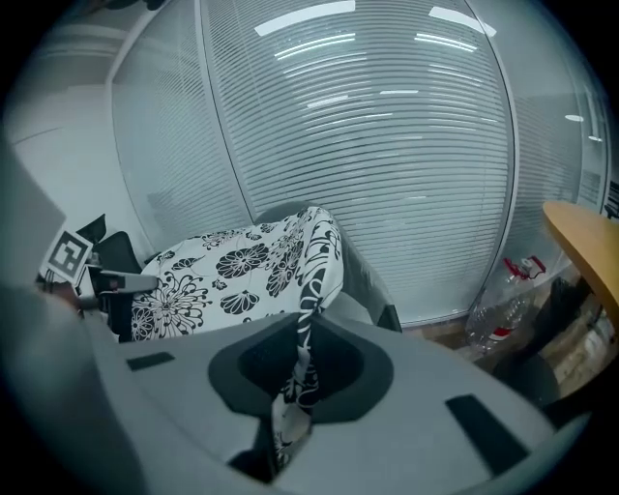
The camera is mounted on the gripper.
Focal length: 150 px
Am I right that pixel column 330, row 130 is closer to the camera than pixel column 321, row 272, or not? (Y/N)
=> N
Guess how far pixel column 263, row 268 is from the lens.
=> 21 cm
From the camera, how far is pixel column 265, row 235?
=> 27 cm
What's the as-the-crow-flies distance from pixel column 321, row 272 to pixel column 265, row 235?
=> 19 cm
